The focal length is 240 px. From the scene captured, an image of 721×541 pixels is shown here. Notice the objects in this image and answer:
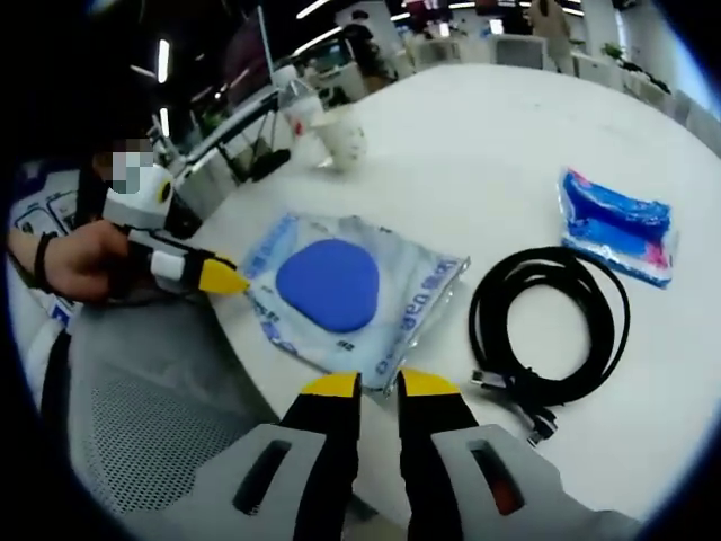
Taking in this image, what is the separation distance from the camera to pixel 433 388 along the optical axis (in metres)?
0.084

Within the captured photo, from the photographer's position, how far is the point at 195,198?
137.7 cm

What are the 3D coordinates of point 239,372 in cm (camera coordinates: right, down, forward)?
(-11.8, 9.7, 17.6)

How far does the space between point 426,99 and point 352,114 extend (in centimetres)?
30.6

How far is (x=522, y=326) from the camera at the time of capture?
125 millimetres

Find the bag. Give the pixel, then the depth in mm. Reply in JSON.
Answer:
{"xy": [349, 295], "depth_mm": 174}

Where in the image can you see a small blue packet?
[615, 223]

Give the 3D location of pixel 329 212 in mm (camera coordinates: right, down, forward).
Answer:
(-46, -60, 264)

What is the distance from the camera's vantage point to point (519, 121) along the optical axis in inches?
10.82

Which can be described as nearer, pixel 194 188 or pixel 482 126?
pixel 482 126

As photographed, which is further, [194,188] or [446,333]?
[194,188]

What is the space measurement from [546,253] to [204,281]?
0.907 feet

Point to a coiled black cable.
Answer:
(549, 326)

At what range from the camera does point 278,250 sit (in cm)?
23.7

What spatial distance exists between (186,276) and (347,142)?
0.237 metres

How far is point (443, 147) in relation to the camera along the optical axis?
0.279m

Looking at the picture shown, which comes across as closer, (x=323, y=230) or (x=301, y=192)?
(x=323, y=230)

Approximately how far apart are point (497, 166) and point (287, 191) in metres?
0.296

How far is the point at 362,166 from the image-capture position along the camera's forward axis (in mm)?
309

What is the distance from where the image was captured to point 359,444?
0.114 metres
